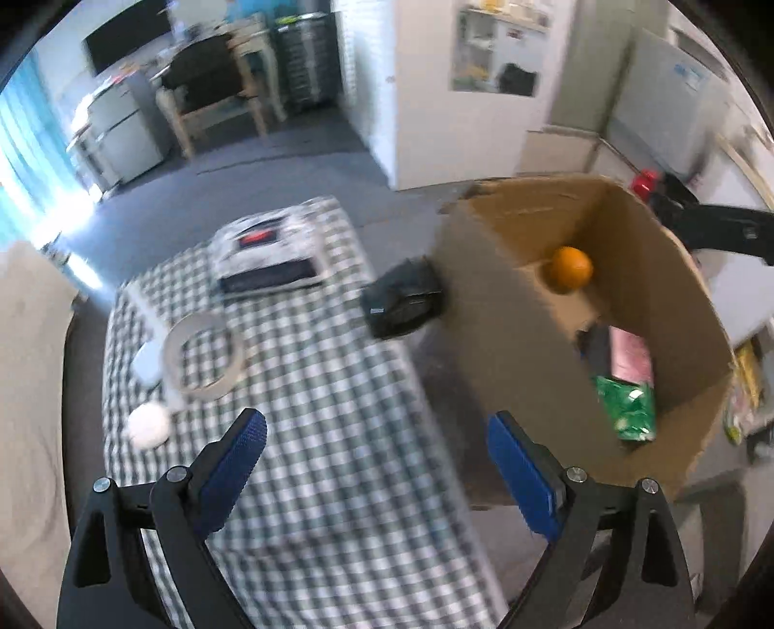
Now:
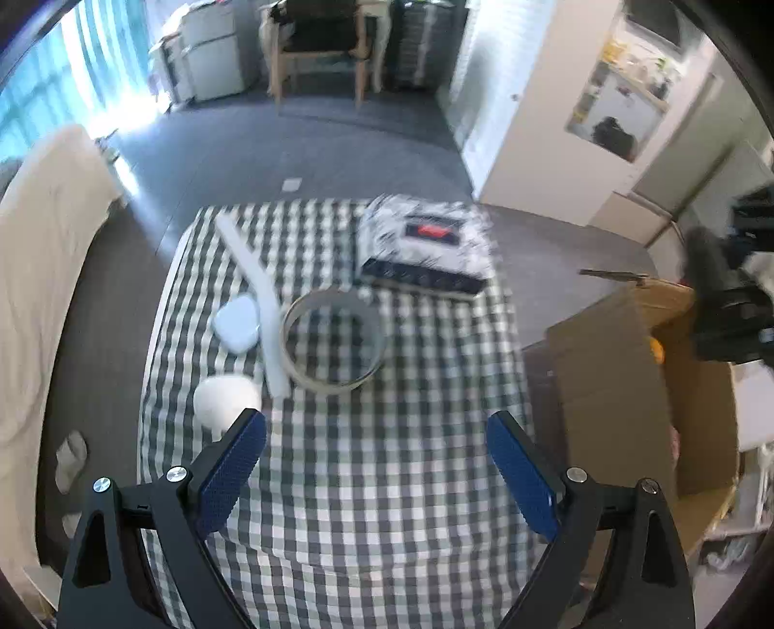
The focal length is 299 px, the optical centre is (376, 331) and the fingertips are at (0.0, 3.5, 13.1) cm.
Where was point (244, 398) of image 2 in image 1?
[157, 419]
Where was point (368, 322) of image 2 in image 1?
[231, 331]
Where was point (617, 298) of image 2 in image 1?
[456, 219]
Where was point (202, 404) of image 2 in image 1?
[131, 430]
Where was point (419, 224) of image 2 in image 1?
[247, 235]
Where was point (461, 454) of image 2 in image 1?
[333, 425]
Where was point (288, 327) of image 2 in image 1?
[172, 355]
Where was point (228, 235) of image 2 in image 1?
[135, 299]
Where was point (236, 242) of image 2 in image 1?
[140, 302]
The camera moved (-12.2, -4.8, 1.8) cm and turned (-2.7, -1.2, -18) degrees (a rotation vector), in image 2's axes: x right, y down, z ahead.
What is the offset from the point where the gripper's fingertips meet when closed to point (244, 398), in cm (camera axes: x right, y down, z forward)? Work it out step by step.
Match in image 1: (157, 419)
Lens distortion: too large to triangulate
Estimated depth: about 21.1 cm
Right of the camera: about -10.2 cm
Down from the camera: about 5.2 cm
From the fingertips = (right, down, depth) - fingertips = (-10.2, 5.2, 21.1) - (0.0, 3.5, 13.1) = (-10.2, 1.7, 8.0) cm
Between the fingers? no
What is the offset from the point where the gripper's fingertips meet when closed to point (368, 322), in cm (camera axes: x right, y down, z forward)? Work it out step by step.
Match in image 1: (231, 331)
Lens distortion: too large to triangulate
Estimated depth: about 25.5 cm
Right of the camera = (x - centre x) * depth / focal length = (368 - 376) * 25.5 / 299 = -0.7 cm
Down from the camera = (y - centre y) * depth / focal length = (322 - 331) * 25.5 / 299 = -0.8 cm
From the fingertips = (right, down, depth) - fingertips = (-0.7, -0.8, 25.5) - (0.0, 3.5, 13.1) = (-0.7, -4.3, 12.4) cm
Between the fingers? no
